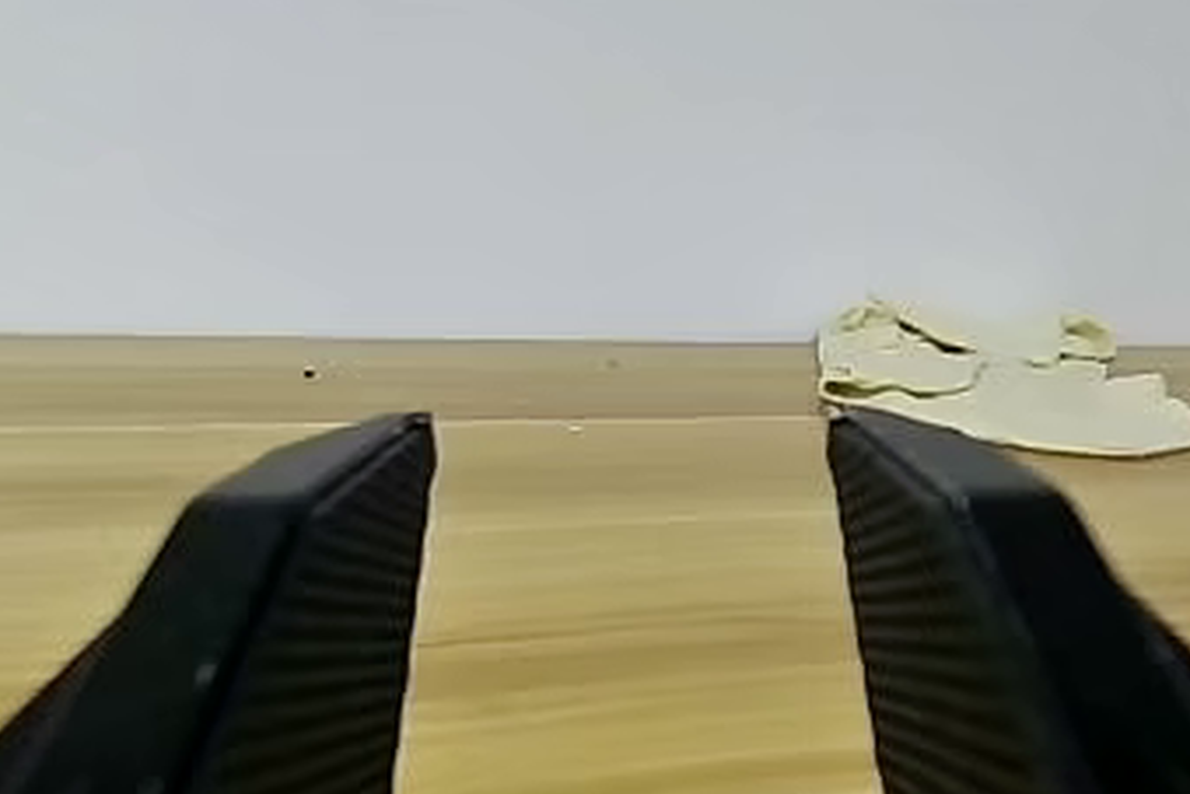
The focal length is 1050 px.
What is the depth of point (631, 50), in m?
0.638
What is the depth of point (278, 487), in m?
0.074
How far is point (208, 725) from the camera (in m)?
0.058
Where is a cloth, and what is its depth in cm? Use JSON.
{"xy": [999, 383], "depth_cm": 65.7}
